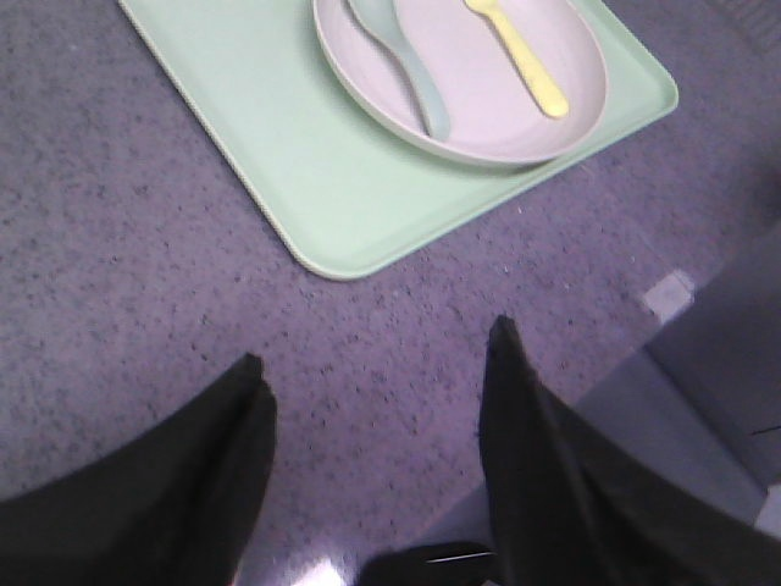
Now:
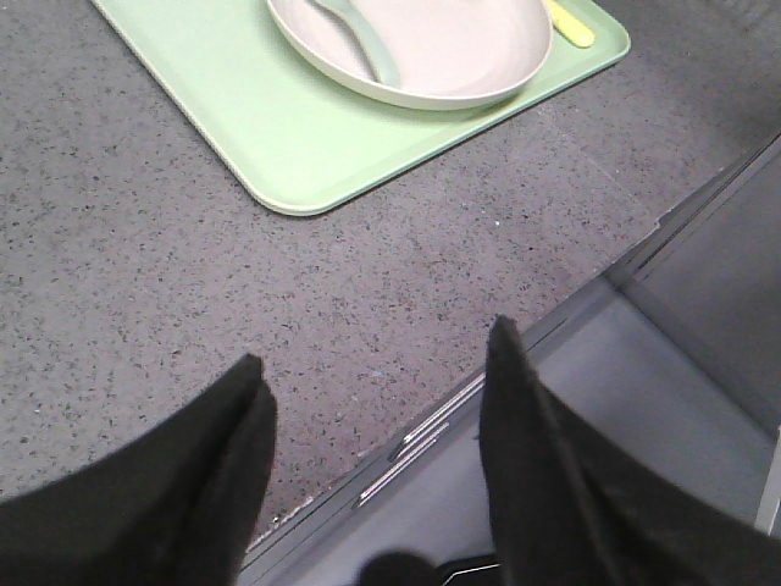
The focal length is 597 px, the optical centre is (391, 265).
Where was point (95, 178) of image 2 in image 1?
[126, 224]
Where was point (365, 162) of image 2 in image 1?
[407, 218]
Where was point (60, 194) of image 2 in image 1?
[88, 241]
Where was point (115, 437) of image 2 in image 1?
hidden
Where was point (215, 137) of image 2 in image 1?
[255, 183]
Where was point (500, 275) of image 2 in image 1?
[540, 351]
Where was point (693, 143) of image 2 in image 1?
[731, 211]
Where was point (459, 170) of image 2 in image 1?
[502, 230]
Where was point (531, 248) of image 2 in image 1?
[571, 322]
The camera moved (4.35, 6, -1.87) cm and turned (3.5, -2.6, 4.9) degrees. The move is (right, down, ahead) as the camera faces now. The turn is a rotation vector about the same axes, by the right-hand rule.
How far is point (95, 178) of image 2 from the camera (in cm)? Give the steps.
Match in image 1: (126, 224)
Lens distortion: small
With the camera's turn undone = (126, 224) rotated by (-3.5, 2.6, -4.9) degrees = (157, 282)
Disparity in y = 282 - 178 = 104 px
Pixels from centre = 282 - 265 = 17 px
Depth = (focal length * move down - pixels from centre * move ahead) / disparity = (597 * 6 - 17 * (-1.87)) / 104 = (3582 - (-31.79)) / 104 = 3613.79 / 104 = 34.7 cm
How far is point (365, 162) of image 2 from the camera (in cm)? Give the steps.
Match in image 1: (407, 218)
Lens distortion: small
With the camera's turn undone = (407, 218) rotated by (-3.5, 2.6, -4.9) degrees = (432, 252)
Disparity in y = 252 - 162 = 90 px
Pixels from centre = 252 - 265 = -13 px
Depth = (focal length * move down - pixels from centre * move ahead) / disparity = (597 * 6 - (-13) * (-1.87)) / 90 = (3582 - 24.31) / 90 = 3557.69 / 90 = 39.5 cm
